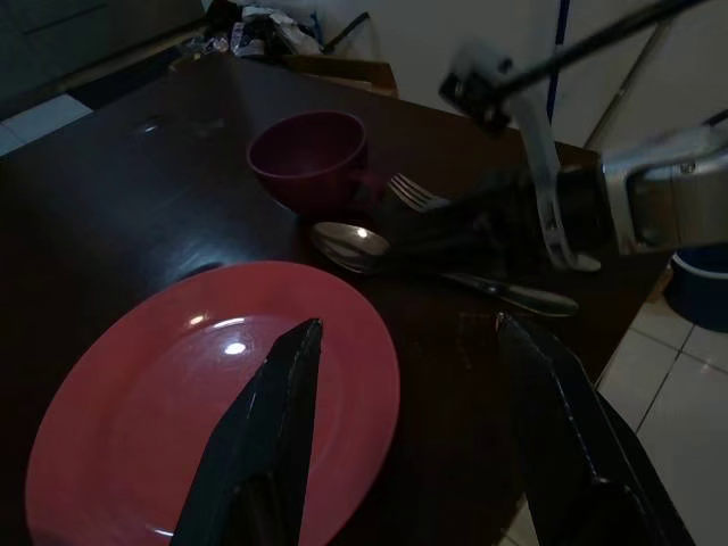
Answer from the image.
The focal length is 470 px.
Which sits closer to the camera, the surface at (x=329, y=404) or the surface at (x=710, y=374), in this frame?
the surface at (x=329, y=404)
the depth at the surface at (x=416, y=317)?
around 296 mm
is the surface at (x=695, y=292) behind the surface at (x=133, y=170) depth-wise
yes
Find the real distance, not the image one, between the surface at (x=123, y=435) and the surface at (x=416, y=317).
around 184 mm
